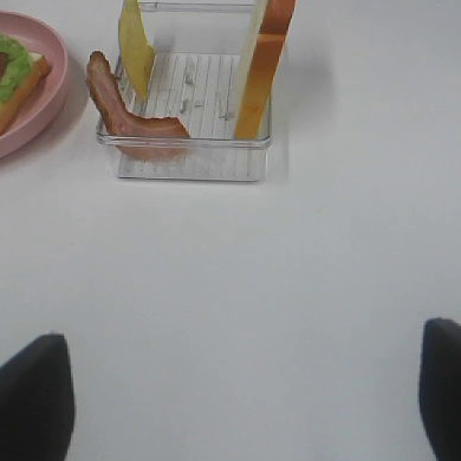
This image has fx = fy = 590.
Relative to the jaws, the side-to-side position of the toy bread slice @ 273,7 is 3.2cm right.
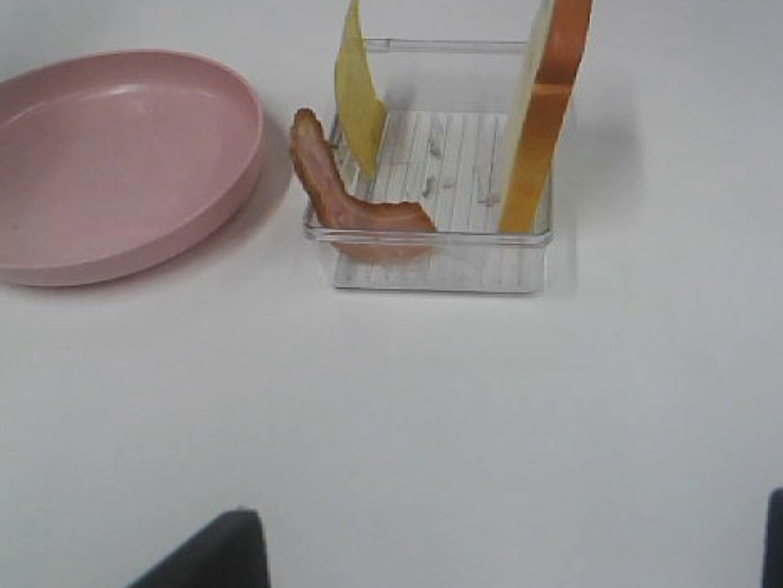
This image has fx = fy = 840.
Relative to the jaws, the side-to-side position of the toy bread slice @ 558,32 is 3.3cm right.
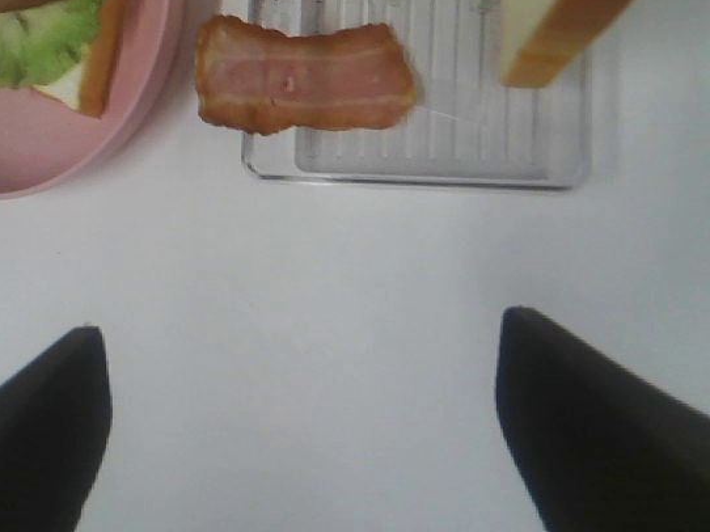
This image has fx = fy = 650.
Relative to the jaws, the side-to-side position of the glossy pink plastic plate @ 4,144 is 15.3cm left.
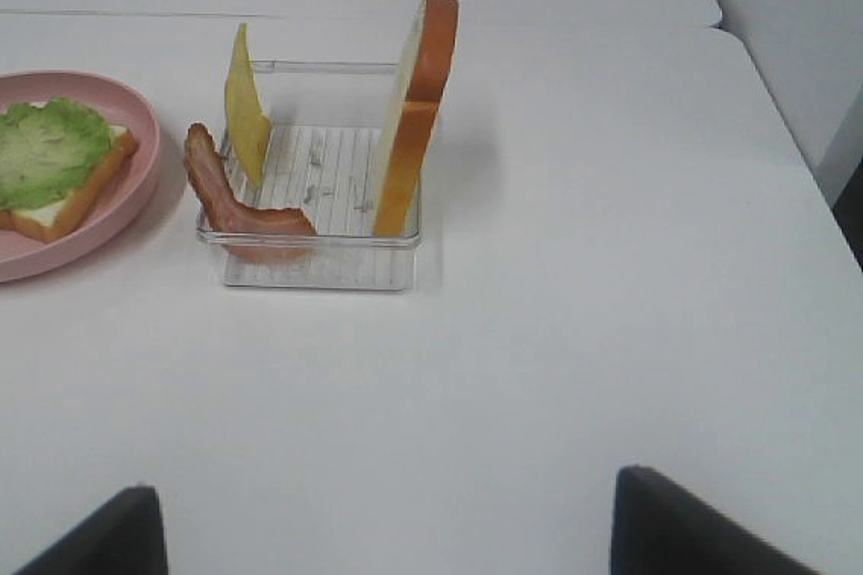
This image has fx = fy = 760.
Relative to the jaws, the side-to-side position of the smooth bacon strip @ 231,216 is 8.0cm left.
